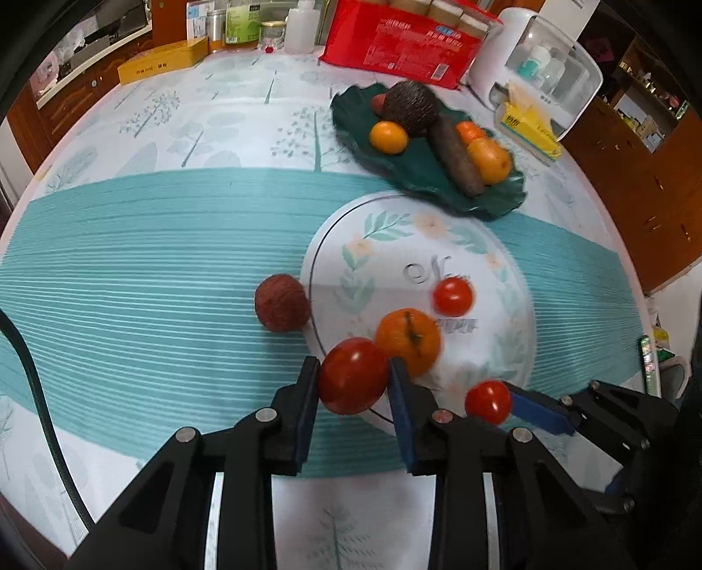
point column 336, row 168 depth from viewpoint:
21.8 cm
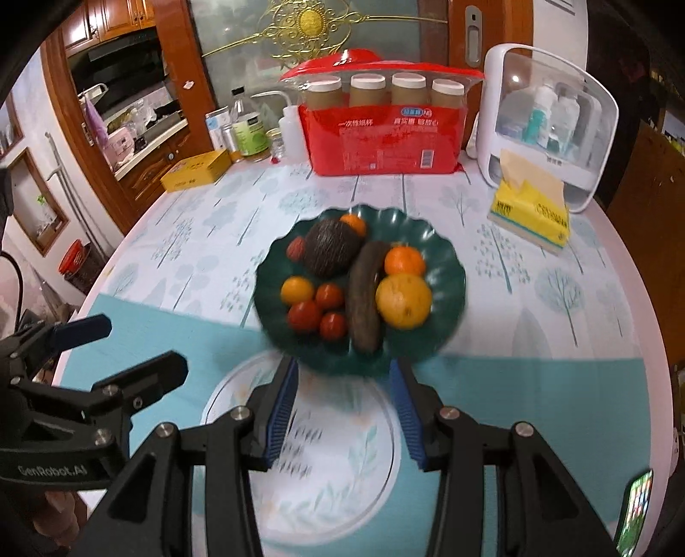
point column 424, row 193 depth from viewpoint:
40.3 cm
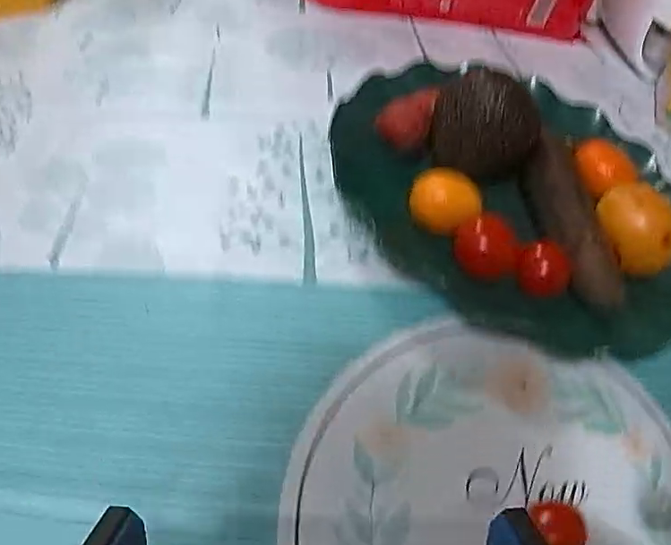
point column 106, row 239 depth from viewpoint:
25.8 cm
